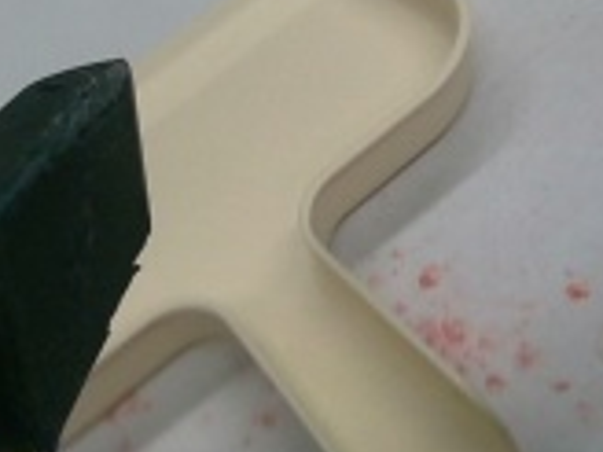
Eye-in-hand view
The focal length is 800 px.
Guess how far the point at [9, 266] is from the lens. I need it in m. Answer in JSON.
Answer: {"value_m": 0.077}
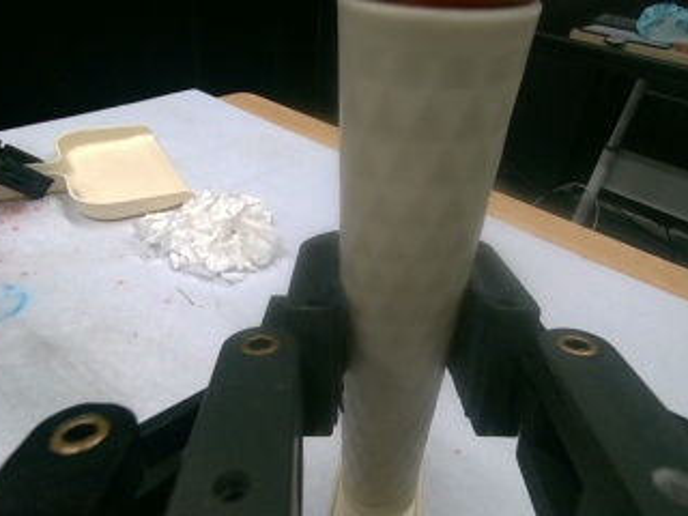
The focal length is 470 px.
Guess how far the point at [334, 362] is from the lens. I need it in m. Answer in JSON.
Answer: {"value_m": 0.079}
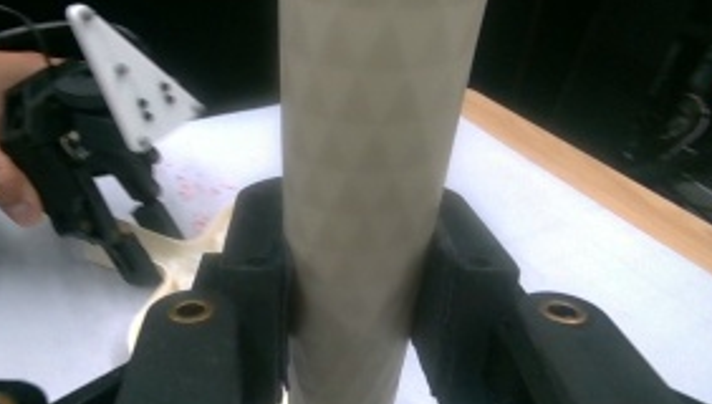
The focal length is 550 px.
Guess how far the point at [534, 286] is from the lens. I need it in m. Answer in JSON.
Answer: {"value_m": 0.389}
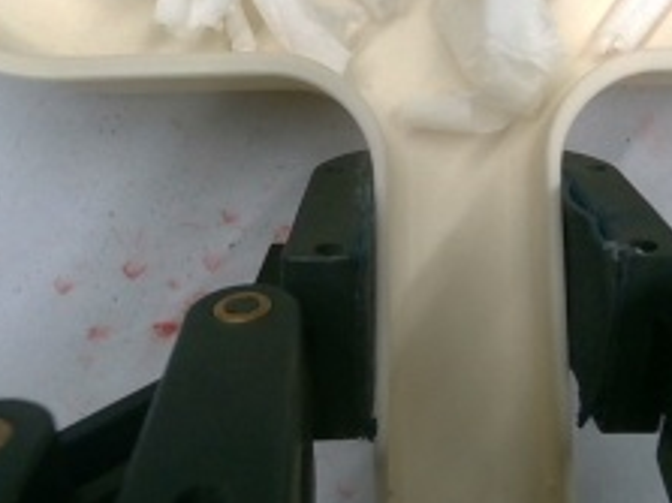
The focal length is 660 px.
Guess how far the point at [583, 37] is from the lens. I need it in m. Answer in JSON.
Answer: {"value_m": 0.093}
